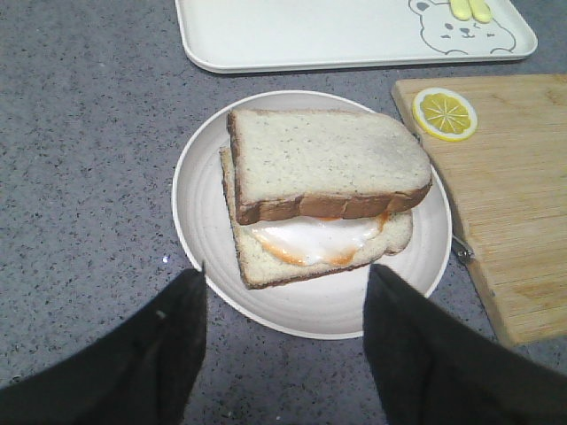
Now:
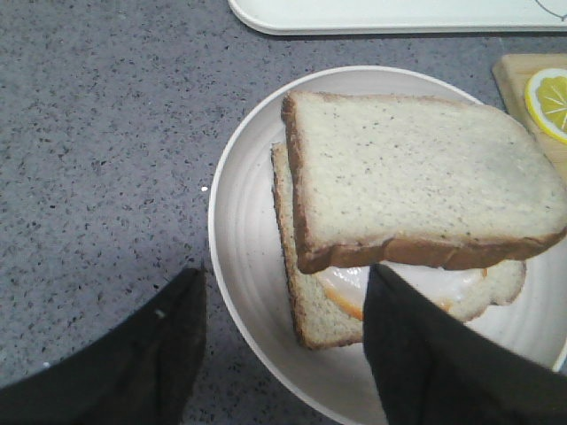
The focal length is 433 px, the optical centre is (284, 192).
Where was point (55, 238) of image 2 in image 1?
[53, 224]
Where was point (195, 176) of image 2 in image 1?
[162, 176]
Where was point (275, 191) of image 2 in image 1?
[224, 181]
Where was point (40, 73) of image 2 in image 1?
[38, 108]
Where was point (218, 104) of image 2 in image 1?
[179, 124]
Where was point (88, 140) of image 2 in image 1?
[77, 154]
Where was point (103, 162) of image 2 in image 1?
[89, 169]
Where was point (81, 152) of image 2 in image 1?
[72, 162]
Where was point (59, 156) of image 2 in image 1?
[55, 166]
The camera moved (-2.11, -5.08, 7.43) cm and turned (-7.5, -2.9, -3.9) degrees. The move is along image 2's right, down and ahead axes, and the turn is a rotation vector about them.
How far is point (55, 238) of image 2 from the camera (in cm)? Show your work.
Same point in image 1: (53, 224)
Lens distortion: small
Corrected for the turn = (53, 224) rotated by (7.5, 2.9, 3.9) degrees = (80, 152)
Parallax in y = 152 - 238 = -86 px
Pixels from centre = 152 - 192 = -40 px
Depth = (focal length × move down - pixels from centre × move ahead) / parallax = (433 × (-5.08) - (-40) × 7.43) / (-86) = (-2199.64 - (-297.2)) / (-86) = -1902.44 / (-86) = 22.1 cm
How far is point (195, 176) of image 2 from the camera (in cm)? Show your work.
Same point in image 1: (162, 176)
Lens distortion: small
Corrected for the turn = (162, 176) rotated by (7.5, 2.9, 3.9) degrees = (187, 112)
Parallax in y = 112 - 176 = -64 px
Pixels from centre = 112 - 192 = -80 px
Depth = (focal length × move down - pixels from centre × move ahead) / parallax = (433 × (-5.08) - (-80) × 7.43) / (-64) = (-2199.64 - (-594.4)) / (-64) = -1605.24 / (-64) = 25.1 cm
